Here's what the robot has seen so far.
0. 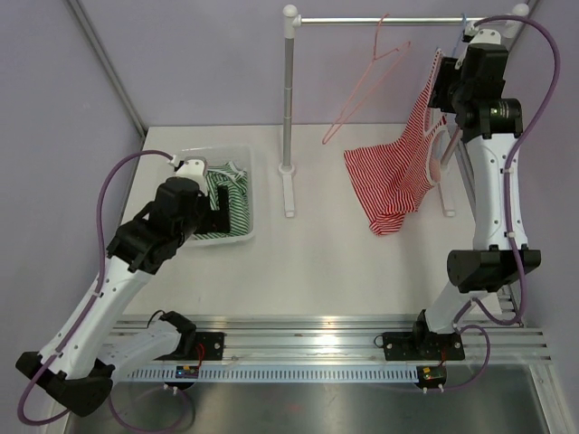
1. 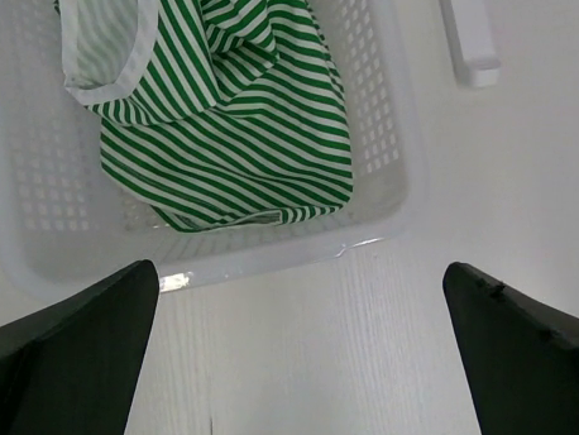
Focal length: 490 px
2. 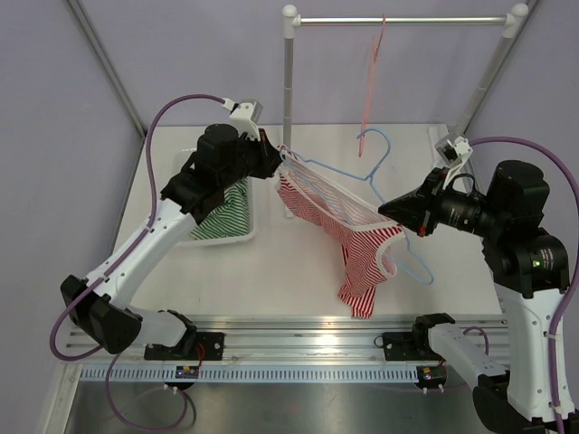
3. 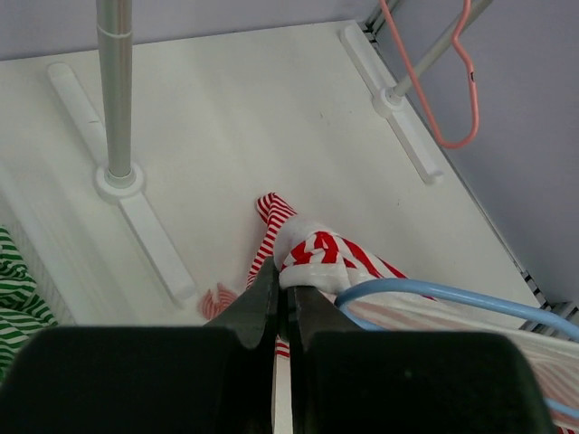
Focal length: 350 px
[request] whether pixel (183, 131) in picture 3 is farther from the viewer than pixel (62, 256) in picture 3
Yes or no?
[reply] Yes
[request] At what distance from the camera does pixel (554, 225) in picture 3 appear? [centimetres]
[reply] 66.9 cm
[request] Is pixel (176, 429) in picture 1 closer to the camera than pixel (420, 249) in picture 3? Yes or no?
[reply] Yes
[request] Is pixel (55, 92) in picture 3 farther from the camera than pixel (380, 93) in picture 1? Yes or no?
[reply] Yes
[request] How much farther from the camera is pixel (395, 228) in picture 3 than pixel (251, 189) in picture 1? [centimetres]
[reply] 22.6 cm
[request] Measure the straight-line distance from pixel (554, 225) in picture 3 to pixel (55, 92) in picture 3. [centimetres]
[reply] 86.7 cm
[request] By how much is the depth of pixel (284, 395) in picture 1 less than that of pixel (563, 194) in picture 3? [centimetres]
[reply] 24.6 cm
